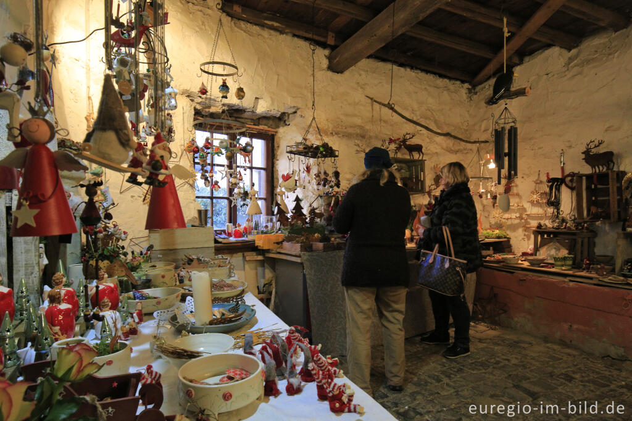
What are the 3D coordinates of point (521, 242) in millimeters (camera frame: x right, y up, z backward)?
(2687, -416, -4668)

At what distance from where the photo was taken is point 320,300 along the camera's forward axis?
116 inches

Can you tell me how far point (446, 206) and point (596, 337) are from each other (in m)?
1.78

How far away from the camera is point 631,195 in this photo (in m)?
3.47

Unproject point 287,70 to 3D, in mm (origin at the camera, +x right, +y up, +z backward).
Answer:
(-302, 1510, -3834)

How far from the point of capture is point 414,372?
2705mm

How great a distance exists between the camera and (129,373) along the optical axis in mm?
700

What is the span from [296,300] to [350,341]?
93 centimetres

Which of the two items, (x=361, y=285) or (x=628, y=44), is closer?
(x=361, y=285)

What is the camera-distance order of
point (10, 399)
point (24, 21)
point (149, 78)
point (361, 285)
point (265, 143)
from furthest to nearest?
point (265, 143) → point (361, 285) → point (149, 78) → point (24, 21) → point (10, 399)

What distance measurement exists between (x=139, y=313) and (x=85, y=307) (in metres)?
0.20

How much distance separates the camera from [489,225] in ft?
16.9

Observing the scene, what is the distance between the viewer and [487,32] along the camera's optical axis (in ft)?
14.0

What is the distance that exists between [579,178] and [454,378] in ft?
8.70

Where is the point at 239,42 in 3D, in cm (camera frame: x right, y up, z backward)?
(-75, 165, -350)

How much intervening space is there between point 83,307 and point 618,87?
505 cm

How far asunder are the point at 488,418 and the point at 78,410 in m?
2.29

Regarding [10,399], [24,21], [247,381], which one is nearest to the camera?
[10,399]

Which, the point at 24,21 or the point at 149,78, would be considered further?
the point at 149,78

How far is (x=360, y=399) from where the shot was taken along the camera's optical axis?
0.94 meters

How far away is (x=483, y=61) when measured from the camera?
500 centimetres

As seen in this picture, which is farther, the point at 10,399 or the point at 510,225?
the point at 510,225

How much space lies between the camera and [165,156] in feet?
2.86
